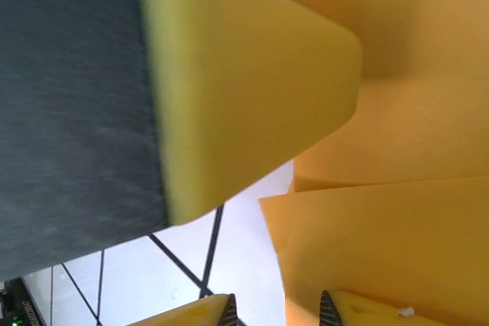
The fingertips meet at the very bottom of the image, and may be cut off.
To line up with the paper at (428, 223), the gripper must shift right.
